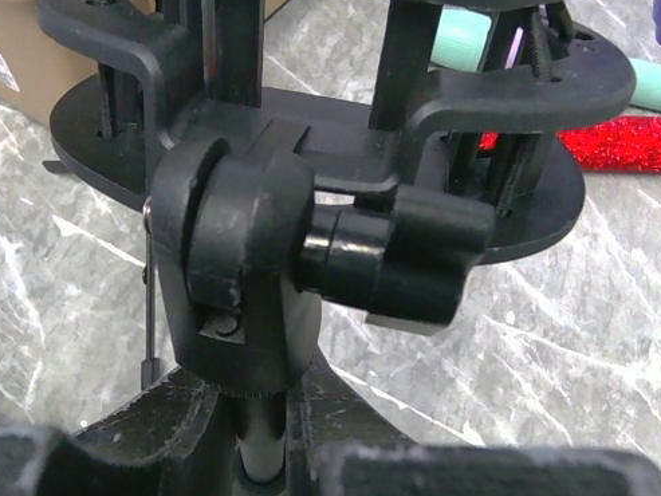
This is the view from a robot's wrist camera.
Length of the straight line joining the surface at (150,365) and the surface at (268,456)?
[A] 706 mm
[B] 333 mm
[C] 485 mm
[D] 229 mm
[D]
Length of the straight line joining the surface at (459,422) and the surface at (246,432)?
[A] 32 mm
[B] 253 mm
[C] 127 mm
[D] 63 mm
[B]
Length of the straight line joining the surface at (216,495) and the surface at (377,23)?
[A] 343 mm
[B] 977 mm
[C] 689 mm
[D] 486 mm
[D]
